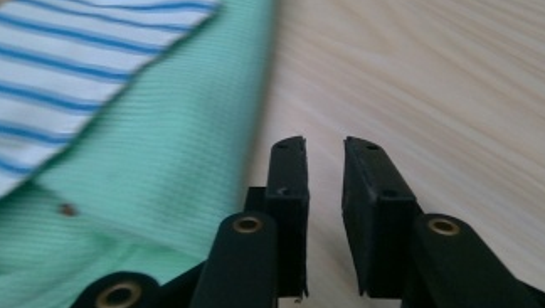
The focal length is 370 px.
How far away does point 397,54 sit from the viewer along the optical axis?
0.531 feet

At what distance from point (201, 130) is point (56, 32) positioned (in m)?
0.11

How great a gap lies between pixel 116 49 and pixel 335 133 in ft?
0.36

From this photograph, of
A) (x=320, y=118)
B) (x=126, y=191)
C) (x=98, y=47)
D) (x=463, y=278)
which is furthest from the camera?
(x=98, y=47)

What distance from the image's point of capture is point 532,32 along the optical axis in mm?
159

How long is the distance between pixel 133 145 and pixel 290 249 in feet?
0.30

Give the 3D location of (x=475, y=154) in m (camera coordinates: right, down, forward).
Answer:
(0.077, 0.000, 0.135)

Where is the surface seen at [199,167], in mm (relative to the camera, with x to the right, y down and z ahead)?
(-23, 4, 119)

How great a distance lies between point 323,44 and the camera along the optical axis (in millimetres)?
169

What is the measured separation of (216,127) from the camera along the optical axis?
0.444ft

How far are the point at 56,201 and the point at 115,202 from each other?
30 millimetres

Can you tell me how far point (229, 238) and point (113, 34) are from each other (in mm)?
151

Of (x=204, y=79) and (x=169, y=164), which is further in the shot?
(x=204, y=79)

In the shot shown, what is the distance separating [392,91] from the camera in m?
0.15

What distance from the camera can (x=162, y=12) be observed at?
0.18 m

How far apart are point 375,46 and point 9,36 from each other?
17.9 centimetres

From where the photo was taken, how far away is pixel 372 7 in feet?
0.58

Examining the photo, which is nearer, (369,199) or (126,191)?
(369,199)

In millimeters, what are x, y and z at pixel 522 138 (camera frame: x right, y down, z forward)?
(96, -6, 136)

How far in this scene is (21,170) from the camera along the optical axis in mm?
145

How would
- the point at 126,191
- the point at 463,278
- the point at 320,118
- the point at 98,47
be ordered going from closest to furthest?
the point at 463,278 → the point at 126,191 → the point at 320,118 → the point at 98,47

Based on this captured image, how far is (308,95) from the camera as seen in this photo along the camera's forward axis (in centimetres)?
15.7

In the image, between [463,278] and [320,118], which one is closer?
[463,278]
